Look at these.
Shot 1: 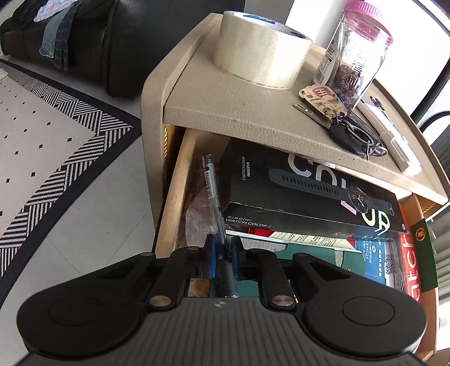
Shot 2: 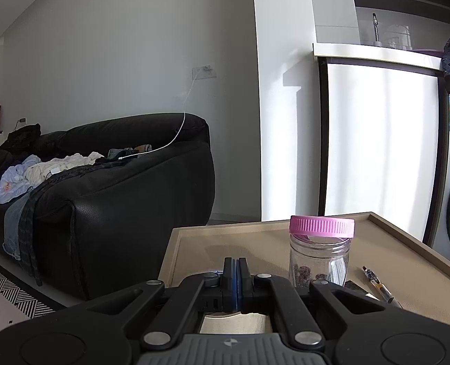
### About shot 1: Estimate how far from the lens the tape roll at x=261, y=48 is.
14.5 cm

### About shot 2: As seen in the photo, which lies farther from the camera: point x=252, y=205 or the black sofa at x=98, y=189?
point x=252, y=205

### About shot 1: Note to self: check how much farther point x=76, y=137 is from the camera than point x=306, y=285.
54.9 cm

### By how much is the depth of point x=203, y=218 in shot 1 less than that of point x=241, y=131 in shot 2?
139.4 cm

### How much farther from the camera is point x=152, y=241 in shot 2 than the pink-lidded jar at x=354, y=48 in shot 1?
72.8 cm

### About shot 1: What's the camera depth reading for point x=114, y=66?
57.3 cm

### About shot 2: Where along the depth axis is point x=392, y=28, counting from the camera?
111.2 cm

